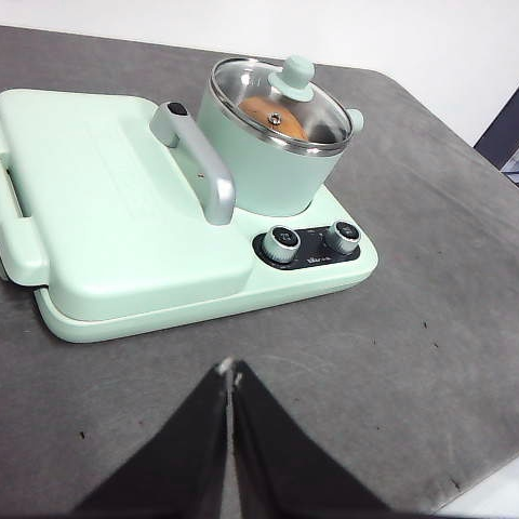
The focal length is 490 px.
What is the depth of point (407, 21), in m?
1.076
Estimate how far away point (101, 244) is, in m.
0.359
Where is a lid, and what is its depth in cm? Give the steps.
Position in the image: (273, 100)
Endpoints: (225, 60), (347, 141)
Apparent size = sqrt((347 - 225)^2 + (141 - 60)^2) = 146 px
True size: about 15.3 cm
Depth = focal length * true size / apparent size = 490 * 15.3 / 146 = 51.3 cm
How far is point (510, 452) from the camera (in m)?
0.477
